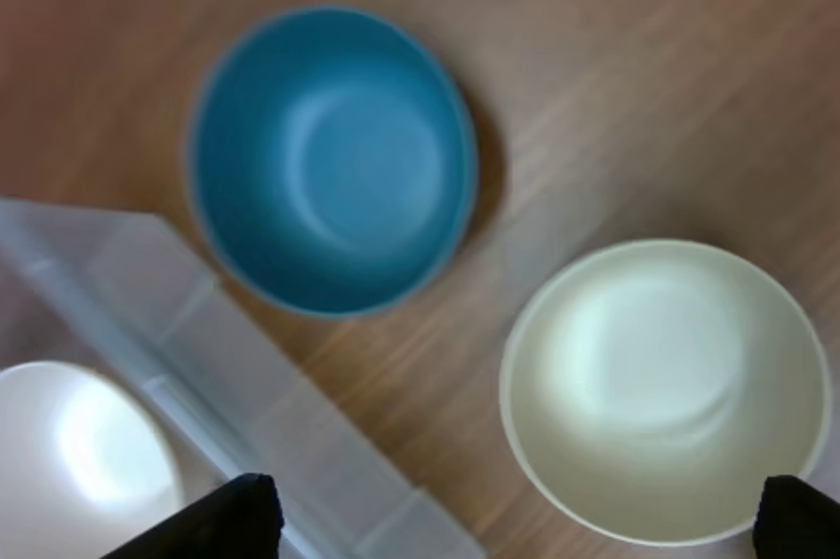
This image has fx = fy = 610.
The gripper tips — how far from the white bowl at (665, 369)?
12.0 in
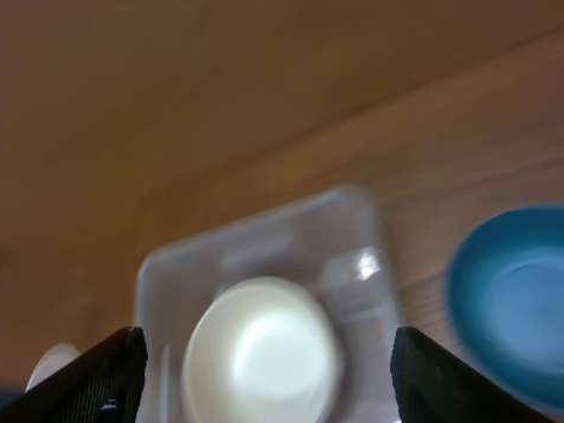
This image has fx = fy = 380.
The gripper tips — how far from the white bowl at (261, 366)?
14.5 in
